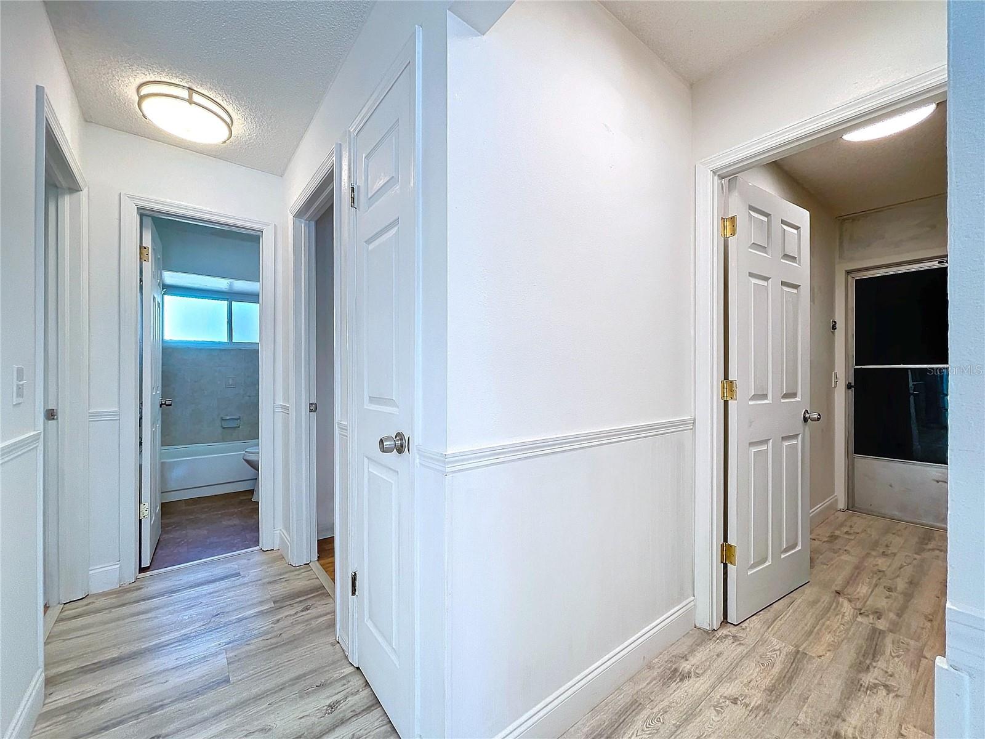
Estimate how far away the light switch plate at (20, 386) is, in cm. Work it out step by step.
Endpoints: (20, 366), (19, 404)
Physical span: about 12.2 cm
Span in pixels = sqrt((20 - 19)^2 + (404 - 366)^2) = 38 px
Focal length: about 440 px
Depth = focal length * physical span / span in pixels = 440 * 12.2 / 38 = 141.3 cm
